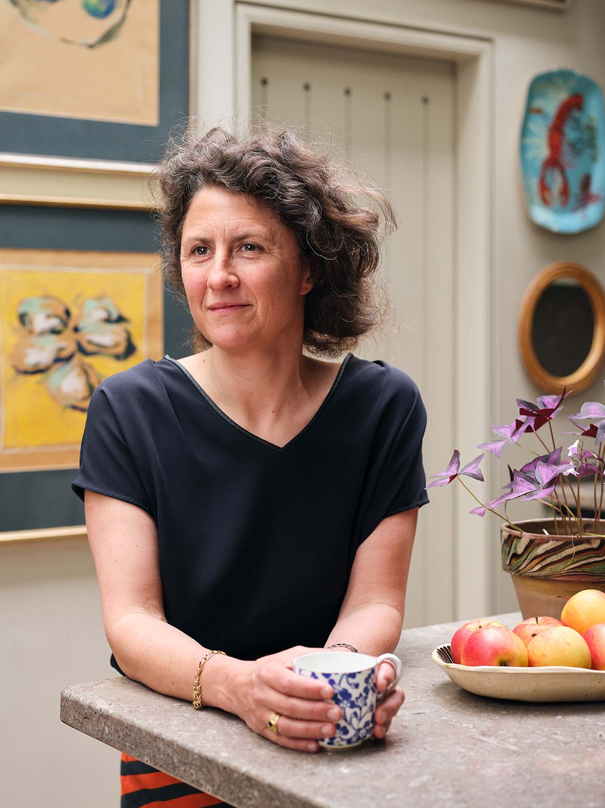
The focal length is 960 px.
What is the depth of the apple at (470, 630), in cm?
116.6
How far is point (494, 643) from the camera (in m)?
1.118
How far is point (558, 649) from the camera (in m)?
1.108
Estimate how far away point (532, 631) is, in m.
1.163
